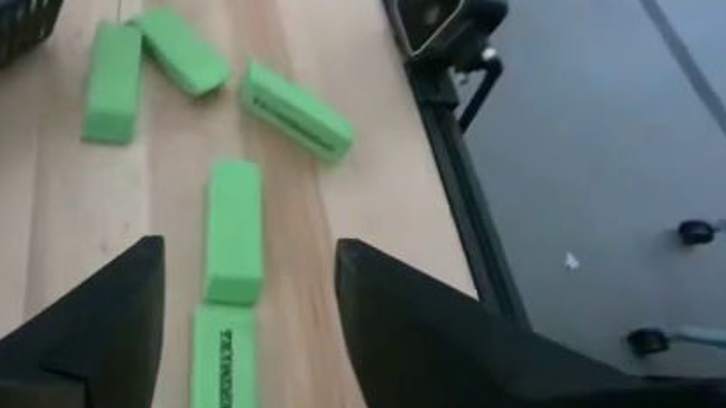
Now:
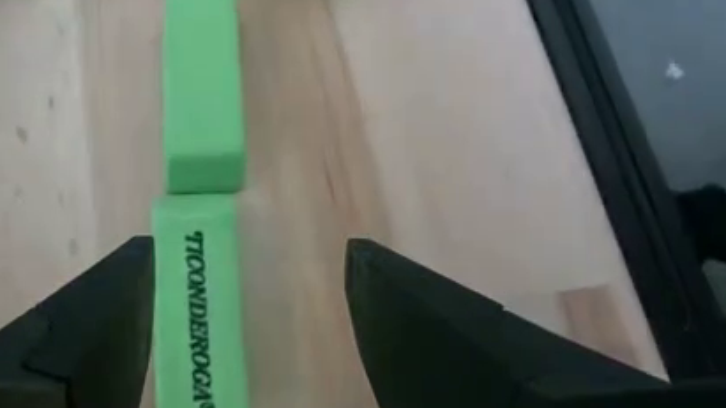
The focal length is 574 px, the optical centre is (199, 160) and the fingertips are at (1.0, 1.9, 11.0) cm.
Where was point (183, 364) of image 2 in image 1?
out of view
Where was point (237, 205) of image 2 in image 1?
[255, 316]
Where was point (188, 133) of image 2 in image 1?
[224, 260]
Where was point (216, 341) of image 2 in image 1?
out of view
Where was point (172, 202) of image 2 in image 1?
[210, 306]
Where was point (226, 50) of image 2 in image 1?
[253, 208]
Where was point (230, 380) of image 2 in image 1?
out of view
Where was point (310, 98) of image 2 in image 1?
[304, 248]
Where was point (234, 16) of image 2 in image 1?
[259, 183]
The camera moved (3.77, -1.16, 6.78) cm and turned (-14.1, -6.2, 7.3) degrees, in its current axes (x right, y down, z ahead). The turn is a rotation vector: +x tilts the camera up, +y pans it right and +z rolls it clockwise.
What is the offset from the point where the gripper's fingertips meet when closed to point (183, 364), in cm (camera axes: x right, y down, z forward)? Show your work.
Same point in image 1: out of view, so can't triangulate
Estimated depth ≈ 13.4 cm
Right of the camera = (x - centre x) × depth / focal length = (183 - 199) × 13.4 / 574 = -0.4 cm
Down from the camera = (y - centre y) × depth / focal length = (364 - 160) × 13.4 / 574 = 4.8 cm
Offset = (right, down, depth) - fingertips = (-0.4, 4.8, 13.4) - (1.0, 1.9, 11.0) = (-1.4, 2.9, 2.4) cm
If I closed now, would that point be between the fingertips? no
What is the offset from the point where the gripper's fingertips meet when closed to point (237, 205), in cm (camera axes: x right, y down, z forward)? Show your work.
Same point in image 1: (255, 316)
Lens distortion: small
Without the rotation = (255, 316) rotated by (14.1, 6.2, -7.3) degrees = (326, 161)
Disparity in x = 326 - 237 = 89 px
Pixels from centre = 326 - 199 = 127 px
Depth = (focal length × move right - pixels from centre × move ahead) / disparity = (574 × 3.77 - 127 × 6.78) / 89 = (2163.98 - 861.06) / 89 = 1302.92 / 89 = 14.6 cm
Right of the camera = (x - centre x) × depth / focal length = (237 - 199) × 14.6 / 574 = 1.0 cm
Down from the camera = (y - centre y) × depth / focal length = (205 - 160) × 14.6 / 574 = 1.1 cm
Offset = (right, down, depth) - fingertips = (1.0, 1.1, 14.6) - (1.0, 1.9, 11.0) = (0.0, -0.8, 3.6) cm
If I closed now, would that point be between the fingertips? no
